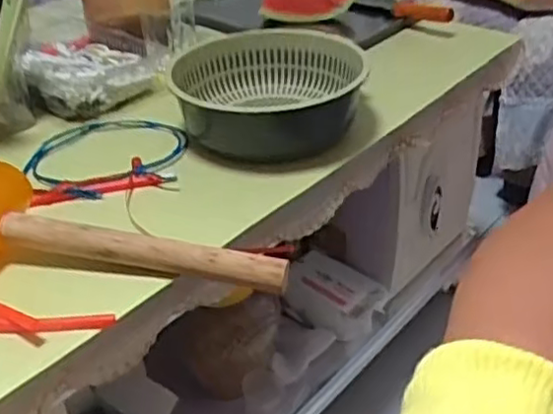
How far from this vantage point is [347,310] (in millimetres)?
982

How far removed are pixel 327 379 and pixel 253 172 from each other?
358 millimetres

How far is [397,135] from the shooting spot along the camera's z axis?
2.659 ft

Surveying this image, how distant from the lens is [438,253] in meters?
1.117

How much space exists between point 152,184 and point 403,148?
326 millimetres

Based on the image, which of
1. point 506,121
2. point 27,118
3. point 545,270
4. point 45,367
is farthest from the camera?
point 506,121

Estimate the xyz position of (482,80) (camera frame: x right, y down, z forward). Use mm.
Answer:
(308, -189, 1006)

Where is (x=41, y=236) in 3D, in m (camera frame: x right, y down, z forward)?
(-0.203, 0.025, 0.584)

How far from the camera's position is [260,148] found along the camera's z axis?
28.25 inches

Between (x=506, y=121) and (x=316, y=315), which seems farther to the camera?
(x=506, y=121)

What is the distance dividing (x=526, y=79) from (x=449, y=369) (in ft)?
4.007

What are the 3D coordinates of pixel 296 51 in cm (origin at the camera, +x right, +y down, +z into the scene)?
(2.5, -19.7, 85.3)

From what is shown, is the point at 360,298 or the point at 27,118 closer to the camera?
the point at 27,118

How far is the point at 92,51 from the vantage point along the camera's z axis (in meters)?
0.950

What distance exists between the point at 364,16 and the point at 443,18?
126 mm

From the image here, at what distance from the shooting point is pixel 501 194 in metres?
1.583

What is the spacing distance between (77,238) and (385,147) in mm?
387

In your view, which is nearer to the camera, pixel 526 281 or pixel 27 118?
pixel 526 281

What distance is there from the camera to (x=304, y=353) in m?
0.940

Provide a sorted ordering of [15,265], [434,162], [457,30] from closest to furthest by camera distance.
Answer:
[15,265] < [434,162] < [457,30]

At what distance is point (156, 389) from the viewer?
2.372ft

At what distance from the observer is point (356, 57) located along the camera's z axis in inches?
33.68

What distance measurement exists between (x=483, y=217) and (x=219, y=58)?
0.925 m
